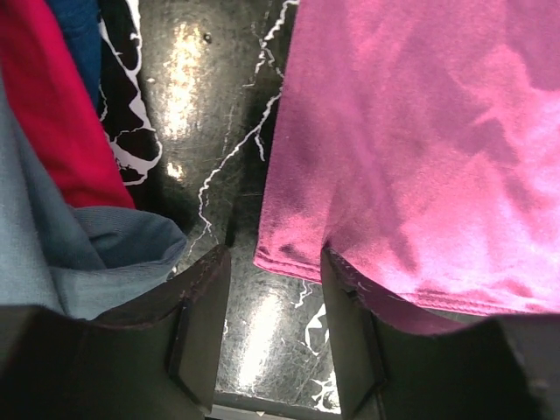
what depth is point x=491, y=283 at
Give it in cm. 16.0 centimeters
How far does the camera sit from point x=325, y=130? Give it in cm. 13.1 centimeters
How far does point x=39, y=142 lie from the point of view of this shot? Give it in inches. 4.2 inches
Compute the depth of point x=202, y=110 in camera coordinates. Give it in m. 0.128 meters
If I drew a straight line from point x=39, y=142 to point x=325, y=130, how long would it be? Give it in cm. 9.7 centimeters
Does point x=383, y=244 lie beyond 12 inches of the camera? no
